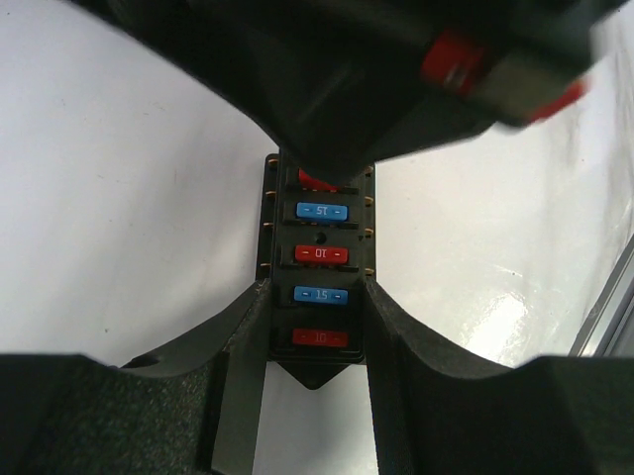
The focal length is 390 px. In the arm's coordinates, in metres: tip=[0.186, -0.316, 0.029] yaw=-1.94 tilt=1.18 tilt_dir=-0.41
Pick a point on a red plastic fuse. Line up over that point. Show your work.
Red plastic fuse: pixel (302, 336)
Where the gripper would land: (300, 285)
Error right in the image ~ 0.000 m
Error up in the image ~ -0.020 m
Image right, in the arm's axes = (cos(yaw), sin(yaw)) = (cos(-1.94), sin(-1.94)) = (-0.361, -0.933)
Image up, in the arm's axes = (-sin(yaw), cos(yaw)) = (0.933, -0.361)
Move = error right * image right + error up * image up = 0.000 * (-0.361, -0.933) + (-0.020) * (0.933, -0.361) = (-0.019, 0.007) m
Goal = tip + move = (0.186, -0.316) + (-0.019, 0.007) = (0.167, -0.309) m
Length of the move = sqrt((-0.019)**2 + 0.007**2) = 0.02025 m
Already lined up (within 0.02 m)? 0.02025 >= 0.02, so no
